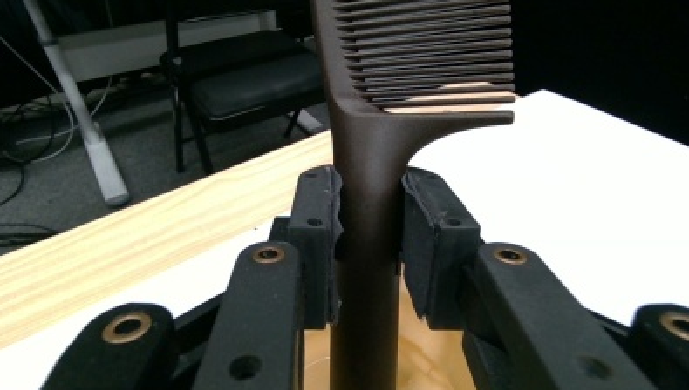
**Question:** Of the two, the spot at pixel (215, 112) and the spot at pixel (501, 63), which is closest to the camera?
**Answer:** the spot at pixel (501, 63)

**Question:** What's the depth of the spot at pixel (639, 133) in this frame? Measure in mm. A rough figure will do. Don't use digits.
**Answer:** four hundred three millimetres

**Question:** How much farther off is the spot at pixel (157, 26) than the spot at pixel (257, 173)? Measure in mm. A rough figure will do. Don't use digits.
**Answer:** nine hundred ninety-six millimetres

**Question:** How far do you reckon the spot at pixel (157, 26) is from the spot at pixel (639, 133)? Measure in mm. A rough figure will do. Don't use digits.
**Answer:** one thousand four hundred sixty millimetres

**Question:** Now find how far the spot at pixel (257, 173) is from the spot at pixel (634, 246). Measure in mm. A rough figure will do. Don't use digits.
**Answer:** three hundred six millimetres

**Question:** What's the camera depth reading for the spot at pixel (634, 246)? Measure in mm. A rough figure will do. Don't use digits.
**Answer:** two hundred seventy-five millimetres

